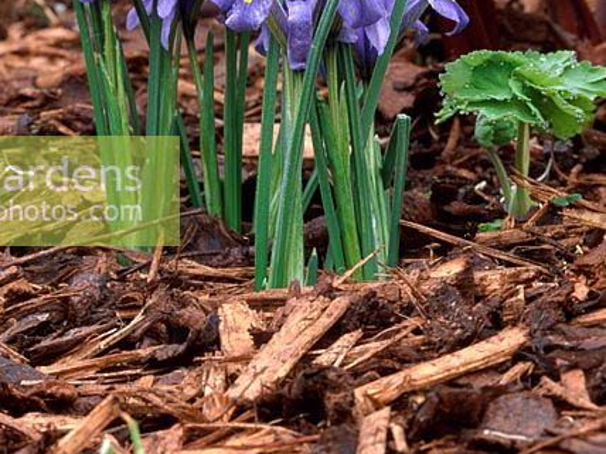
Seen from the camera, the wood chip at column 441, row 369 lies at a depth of eighty centimetres.
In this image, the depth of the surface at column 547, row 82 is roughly eighty-seven centimetres.
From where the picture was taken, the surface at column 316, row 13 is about eighty-five centimetres away.
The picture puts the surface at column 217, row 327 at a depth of eighty-four centimetres.
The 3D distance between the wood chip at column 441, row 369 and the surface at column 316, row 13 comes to fourteen centimetres.
